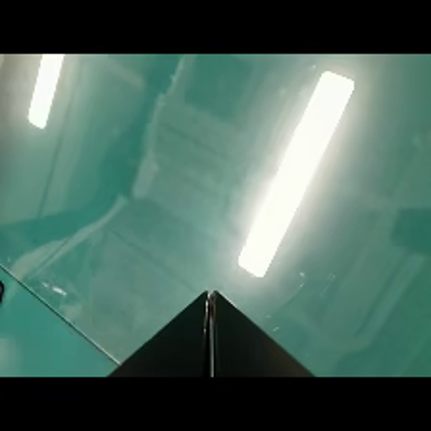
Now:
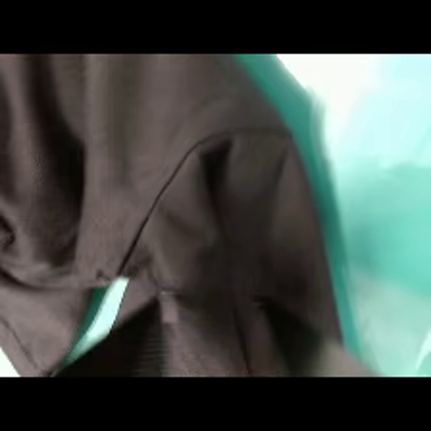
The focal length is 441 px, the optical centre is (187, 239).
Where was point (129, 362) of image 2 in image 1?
on the gripper
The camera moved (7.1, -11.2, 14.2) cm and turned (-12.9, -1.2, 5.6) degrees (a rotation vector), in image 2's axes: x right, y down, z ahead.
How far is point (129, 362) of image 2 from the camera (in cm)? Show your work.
Same point in image 1: it moves with the camera, so can't triangulate
Depth by eye ≈ 11.8 cm
